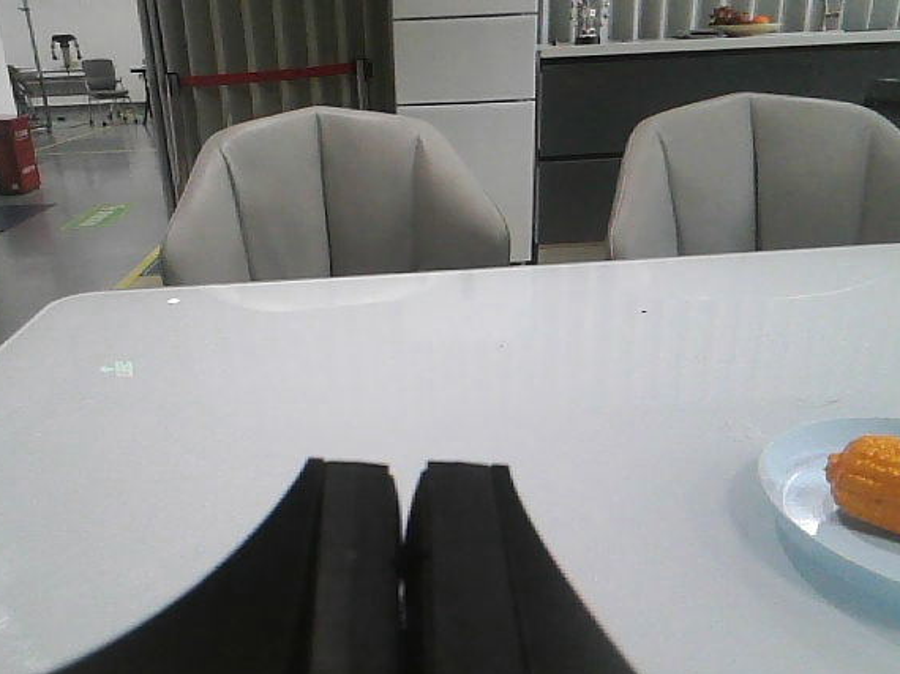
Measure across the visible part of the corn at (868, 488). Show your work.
True size ~ 5.2 cm
Endpoints: (868, 434), (868, 531)
Size in the image = 531 - 434 = 97 px
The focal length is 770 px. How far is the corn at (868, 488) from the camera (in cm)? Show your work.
Distance = focal length * true size / size in the image = 770 * 5.2 / 97 = 41.3 cm
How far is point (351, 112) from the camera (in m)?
1.199
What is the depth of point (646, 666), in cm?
34.1
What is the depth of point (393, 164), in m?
1.157
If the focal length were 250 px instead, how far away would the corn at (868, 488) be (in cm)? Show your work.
Distance = focal length * true size / size in the image = 250 * 5.2 / 97 = 13.4 cm
